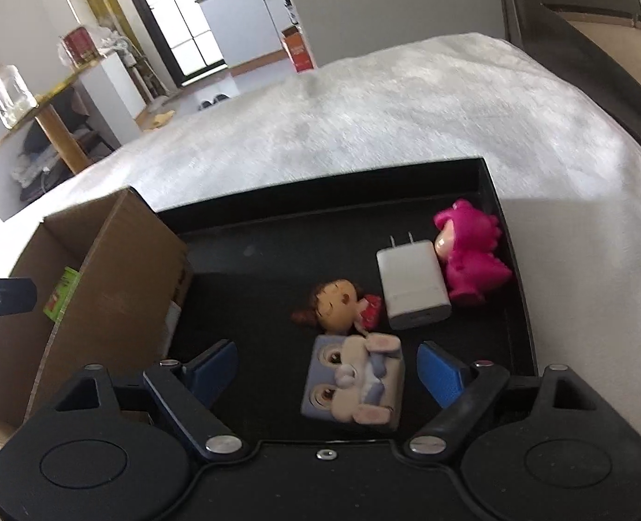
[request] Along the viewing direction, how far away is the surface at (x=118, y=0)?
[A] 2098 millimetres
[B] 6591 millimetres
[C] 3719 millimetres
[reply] A
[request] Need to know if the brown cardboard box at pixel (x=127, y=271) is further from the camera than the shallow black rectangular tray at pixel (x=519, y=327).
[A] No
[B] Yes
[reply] B
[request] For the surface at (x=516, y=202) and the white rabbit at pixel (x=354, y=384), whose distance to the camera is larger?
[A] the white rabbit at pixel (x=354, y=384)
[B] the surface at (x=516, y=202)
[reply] B
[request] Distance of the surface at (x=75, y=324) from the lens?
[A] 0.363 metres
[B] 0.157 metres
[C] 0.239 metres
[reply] B
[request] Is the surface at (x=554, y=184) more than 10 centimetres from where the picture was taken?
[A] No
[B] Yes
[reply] B
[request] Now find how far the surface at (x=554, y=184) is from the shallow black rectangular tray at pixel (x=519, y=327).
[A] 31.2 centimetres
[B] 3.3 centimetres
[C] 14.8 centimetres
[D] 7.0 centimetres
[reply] C
